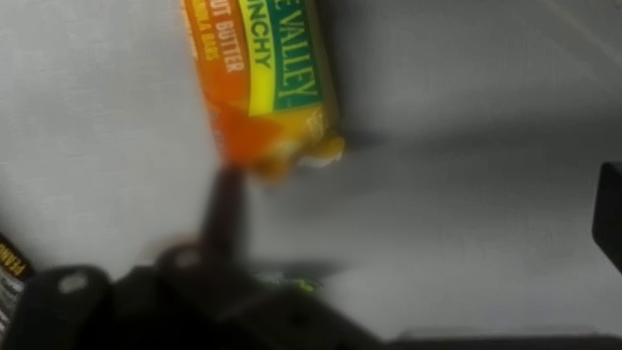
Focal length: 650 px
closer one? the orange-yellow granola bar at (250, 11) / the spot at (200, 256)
the spot at (200, 256)
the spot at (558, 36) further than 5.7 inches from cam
yes
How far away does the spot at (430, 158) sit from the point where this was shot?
around 9.4 inches
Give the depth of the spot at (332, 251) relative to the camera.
around 10.2 inches
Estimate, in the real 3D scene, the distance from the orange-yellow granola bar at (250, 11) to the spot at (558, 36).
around 4.1 inches
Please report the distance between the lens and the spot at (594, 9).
around 7.9 inches
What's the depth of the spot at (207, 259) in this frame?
around 4.5 inches
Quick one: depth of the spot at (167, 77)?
around 9.0 inches
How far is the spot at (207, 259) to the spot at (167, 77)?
around 5.1 inches
